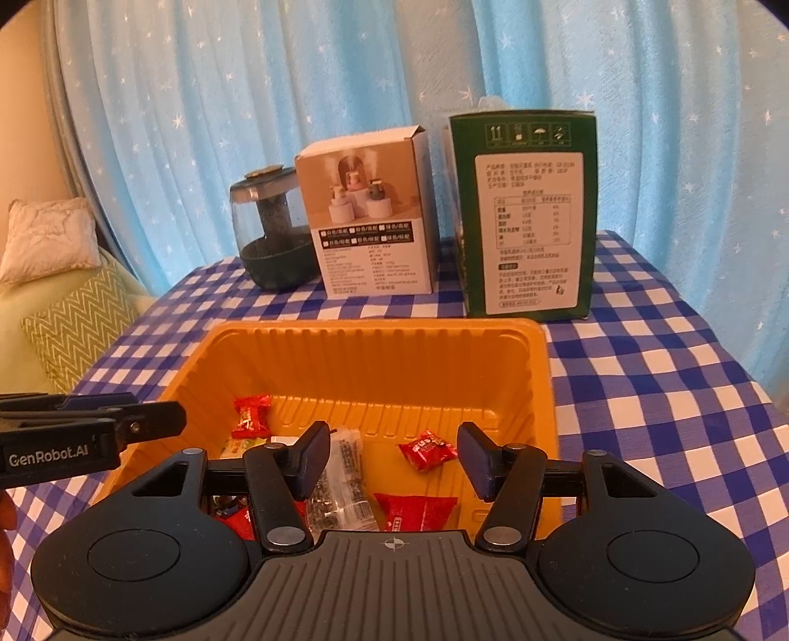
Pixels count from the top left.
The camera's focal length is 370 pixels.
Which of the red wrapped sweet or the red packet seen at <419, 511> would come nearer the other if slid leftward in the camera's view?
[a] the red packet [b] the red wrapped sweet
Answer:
[a]
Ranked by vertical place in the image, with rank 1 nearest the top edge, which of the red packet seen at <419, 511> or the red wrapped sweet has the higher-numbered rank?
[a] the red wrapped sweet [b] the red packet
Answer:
[b]
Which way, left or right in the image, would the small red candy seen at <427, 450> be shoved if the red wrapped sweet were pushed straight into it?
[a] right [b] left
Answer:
[a]
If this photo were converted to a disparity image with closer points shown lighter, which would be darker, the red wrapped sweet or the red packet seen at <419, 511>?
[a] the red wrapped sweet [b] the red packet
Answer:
[a]
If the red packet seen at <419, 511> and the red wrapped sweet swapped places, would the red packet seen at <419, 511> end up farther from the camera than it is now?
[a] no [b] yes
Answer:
[b]
